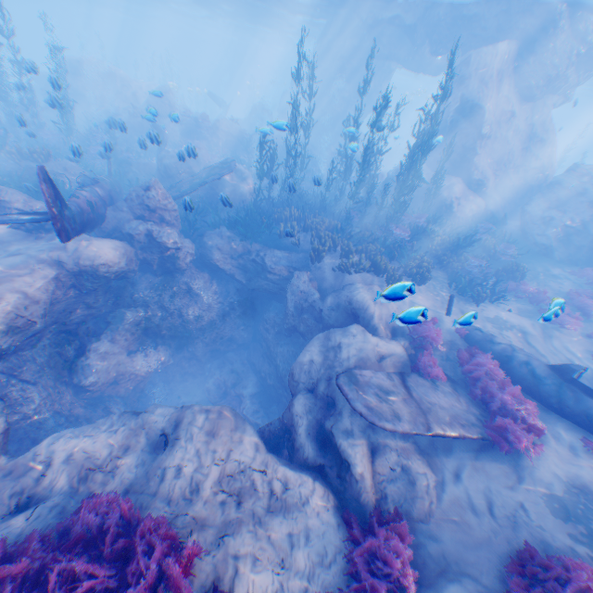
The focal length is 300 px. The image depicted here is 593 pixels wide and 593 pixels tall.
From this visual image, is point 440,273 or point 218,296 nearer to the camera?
point 218,296

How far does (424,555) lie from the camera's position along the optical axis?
17.2ft

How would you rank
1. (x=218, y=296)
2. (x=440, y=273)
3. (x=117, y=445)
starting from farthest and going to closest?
(x=440, y=273), (x=218, y=296), (x=117, y=445)

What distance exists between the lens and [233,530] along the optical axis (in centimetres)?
523

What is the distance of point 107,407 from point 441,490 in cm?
1054

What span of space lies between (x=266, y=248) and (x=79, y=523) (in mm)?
10745

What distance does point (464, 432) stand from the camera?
6.61 meters

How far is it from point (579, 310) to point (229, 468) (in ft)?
51.8

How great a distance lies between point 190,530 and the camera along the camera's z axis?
509cm

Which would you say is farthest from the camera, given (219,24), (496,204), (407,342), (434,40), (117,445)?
(219,24)

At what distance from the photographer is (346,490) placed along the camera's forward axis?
636 cm

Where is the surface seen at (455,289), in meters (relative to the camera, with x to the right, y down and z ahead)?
(7.26, -0.32, 13.55)

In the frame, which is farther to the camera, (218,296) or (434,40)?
(434,40)

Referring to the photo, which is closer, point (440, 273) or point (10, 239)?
point (10, 239)

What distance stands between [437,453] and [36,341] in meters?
11.8

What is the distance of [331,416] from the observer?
756cm

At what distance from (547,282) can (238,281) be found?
15.2 m

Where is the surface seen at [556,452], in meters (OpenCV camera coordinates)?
(5.96, 3.58, 6.80)

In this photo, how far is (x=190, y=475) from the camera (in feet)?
19.8

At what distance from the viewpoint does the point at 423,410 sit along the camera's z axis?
22.3ft

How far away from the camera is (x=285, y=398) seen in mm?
12773

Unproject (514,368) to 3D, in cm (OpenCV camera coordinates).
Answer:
(659, 217, 896)

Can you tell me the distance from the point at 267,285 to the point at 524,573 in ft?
34.8
